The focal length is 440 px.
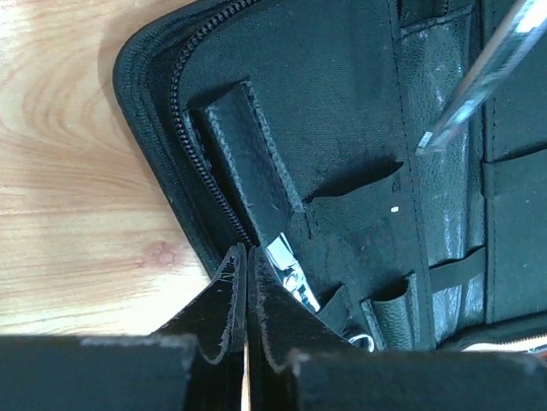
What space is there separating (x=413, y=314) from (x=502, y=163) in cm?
8.2

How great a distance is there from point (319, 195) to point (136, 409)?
0.453ft

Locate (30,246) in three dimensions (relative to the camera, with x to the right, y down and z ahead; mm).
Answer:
(-75, 12, 130)

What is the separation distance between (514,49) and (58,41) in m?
0.12

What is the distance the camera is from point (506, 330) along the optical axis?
0.25m

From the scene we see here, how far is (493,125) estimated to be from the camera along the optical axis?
185 mm

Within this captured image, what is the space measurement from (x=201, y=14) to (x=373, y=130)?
7.5 centimetres

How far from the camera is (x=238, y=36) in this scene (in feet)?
0.41

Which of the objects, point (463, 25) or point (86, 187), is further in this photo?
point (463, 25)

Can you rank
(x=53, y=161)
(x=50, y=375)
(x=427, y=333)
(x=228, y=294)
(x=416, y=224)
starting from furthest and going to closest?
(x=427, y=333) → (x=416, y=224) → (x=53, y=161) → (x=228, y=294) → (x=50, y=375)

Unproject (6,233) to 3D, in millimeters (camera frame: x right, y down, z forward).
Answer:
(-79, 8, 126)

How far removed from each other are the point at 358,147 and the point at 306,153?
0.070 feet

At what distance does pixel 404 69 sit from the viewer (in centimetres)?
15.5

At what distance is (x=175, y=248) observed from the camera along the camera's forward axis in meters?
0.15

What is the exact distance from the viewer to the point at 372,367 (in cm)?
3.4

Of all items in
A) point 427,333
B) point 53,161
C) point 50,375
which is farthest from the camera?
point 427,333

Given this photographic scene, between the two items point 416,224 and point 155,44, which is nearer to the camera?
point 155,44

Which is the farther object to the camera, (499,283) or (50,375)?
(499,283)

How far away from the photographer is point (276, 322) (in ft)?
0.28

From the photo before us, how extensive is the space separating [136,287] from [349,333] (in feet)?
0.34

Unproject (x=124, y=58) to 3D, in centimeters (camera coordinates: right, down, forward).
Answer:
(-3.9, -3.9, 11.3)

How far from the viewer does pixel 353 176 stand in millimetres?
167

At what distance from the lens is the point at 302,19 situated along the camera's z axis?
13.3cm
